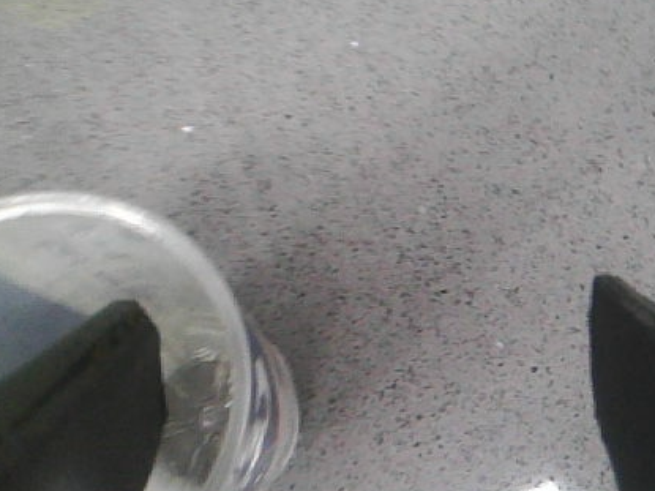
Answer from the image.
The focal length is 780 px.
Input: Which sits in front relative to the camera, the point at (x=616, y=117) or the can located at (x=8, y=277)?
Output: the can located at (x=8, y=277)
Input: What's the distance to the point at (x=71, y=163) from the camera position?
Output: 364 mm
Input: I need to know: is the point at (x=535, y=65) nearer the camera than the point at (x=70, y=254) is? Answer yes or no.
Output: no
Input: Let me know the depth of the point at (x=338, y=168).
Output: 363 mm
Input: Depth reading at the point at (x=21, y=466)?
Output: 79 mm
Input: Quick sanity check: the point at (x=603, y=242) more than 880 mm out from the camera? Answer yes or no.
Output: no
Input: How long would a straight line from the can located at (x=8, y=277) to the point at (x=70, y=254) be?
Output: 12 mm
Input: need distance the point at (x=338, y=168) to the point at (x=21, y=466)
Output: 291 mm
